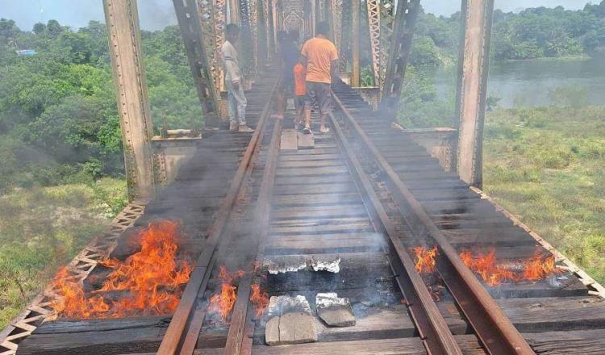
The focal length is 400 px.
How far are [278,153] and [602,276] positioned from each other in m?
5.99

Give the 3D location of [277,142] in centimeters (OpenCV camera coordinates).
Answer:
(-46, -64, 738)

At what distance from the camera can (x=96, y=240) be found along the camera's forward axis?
4.61 m

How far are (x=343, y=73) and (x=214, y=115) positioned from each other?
37.8 feet

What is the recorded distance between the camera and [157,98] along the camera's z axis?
19625 mm

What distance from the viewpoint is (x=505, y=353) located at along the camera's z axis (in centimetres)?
240

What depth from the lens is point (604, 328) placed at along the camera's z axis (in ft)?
8.89

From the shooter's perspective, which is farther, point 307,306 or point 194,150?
point 194,150

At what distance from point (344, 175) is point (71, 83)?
77.1 ft

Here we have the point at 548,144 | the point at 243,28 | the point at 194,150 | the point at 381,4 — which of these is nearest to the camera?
the point at 194,150

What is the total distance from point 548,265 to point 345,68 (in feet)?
58.6

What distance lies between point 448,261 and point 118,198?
1196cm

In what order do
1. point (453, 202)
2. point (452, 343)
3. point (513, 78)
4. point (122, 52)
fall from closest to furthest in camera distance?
1. point (452, 343)
2. point (453, 202)
3. point (122, 52)
4. point (513, 78)

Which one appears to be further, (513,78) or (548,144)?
(513,78)

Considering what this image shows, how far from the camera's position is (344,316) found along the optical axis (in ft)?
9.18

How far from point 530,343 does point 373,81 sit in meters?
10.6

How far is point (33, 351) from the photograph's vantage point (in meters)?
2.56

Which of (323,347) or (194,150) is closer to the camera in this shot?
(323,347)

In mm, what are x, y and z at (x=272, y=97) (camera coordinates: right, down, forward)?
(-913, -2422, 12164)

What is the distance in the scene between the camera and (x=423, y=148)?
666cm

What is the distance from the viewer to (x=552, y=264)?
11.1 ft

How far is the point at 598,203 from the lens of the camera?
1084cm

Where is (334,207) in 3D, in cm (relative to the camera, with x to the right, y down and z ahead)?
(38, 36, 481)
